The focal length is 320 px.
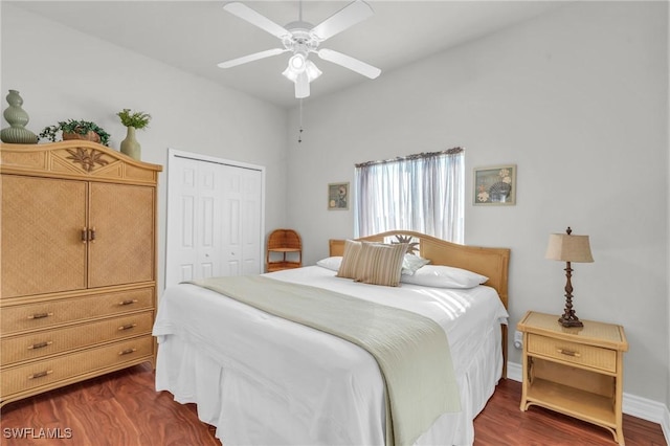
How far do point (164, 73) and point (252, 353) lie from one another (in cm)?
315

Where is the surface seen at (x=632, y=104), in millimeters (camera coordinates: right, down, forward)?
(2018, -805, 2139)

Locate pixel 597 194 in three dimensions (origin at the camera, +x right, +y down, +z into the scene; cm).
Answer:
(187, -21, 226)

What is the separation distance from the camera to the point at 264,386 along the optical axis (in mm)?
1530

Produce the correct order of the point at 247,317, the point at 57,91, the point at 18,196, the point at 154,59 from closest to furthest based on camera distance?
the point at 247,317, the point at 18,196, the point at 57,91, the point at 154,59

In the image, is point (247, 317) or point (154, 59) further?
point (154, 59)

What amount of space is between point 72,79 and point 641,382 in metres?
4.95

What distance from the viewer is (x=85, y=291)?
7.93 feet

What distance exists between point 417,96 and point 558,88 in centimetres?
121

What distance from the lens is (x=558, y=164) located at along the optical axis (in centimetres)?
241

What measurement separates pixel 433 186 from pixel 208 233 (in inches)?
102

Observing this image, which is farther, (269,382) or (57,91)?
(57,91)

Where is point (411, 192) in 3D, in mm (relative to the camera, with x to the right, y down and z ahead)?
(796, -319, 3266)

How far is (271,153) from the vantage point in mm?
4387

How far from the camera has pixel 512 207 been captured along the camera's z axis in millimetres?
2631

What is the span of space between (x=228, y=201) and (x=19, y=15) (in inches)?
90.3

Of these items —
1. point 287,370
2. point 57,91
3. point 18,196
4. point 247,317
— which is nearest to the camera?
point 287,370

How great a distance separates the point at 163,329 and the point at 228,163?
2.20 meters

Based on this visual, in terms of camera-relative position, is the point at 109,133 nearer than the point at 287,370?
No

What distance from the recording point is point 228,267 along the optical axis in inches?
155

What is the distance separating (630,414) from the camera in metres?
2.14

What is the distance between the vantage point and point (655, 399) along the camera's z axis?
2072mm

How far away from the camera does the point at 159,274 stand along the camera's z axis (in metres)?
3.30
